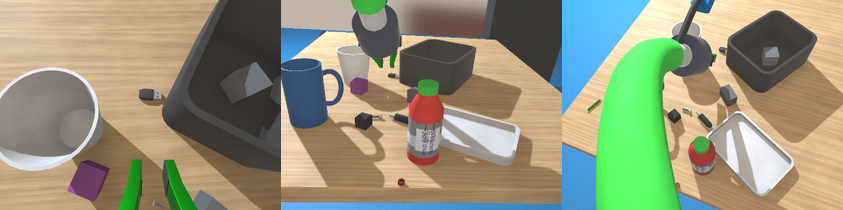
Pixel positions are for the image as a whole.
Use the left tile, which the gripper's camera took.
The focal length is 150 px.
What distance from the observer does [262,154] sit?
5.26 inches

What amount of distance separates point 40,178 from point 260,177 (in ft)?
0.931

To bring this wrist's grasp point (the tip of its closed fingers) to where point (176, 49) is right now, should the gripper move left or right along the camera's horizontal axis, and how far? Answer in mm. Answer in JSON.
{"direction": "right", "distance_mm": 51}

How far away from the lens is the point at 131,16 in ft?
0.857

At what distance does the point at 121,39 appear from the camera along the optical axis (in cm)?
24.5

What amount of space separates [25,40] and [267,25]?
1.210 feet

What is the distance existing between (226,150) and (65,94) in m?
0.199

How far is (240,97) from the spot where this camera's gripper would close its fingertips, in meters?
0.163

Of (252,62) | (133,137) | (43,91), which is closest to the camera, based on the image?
(43,91)

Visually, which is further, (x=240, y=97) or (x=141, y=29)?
(x=141, y=29)

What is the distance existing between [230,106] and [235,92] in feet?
0.079

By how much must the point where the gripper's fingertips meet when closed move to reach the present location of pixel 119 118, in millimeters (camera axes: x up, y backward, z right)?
(35, -80, -40)

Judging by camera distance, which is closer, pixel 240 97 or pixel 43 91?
pixel 43 91

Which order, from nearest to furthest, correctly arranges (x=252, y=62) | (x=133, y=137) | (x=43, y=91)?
1. (x=43, y=91)
2. (x=133, y=137)
3. (x=252, y=62)

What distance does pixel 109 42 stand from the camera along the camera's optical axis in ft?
0.794

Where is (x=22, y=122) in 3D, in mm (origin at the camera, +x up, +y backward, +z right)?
(-17, -140, -113)

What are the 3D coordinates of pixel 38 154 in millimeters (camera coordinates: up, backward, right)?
(-45, -131, -92)

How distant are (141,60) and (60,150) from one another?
0.559ft

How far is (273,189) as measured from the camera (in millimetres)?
192

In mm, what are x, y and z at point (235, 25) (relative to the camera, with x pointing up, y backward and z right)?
(128, -233, 152)

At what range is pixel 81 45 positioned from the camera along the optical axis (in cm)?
23.8

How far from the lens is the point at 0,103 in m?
0.119

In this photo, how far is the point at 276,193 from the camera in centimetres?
19.0

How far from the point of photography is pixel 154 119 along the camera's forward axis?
0.686 ft

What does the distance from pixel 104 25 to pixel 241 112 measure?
0.263 meters

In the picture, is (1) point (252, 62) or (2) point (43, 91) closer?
(2) point (43, 91)
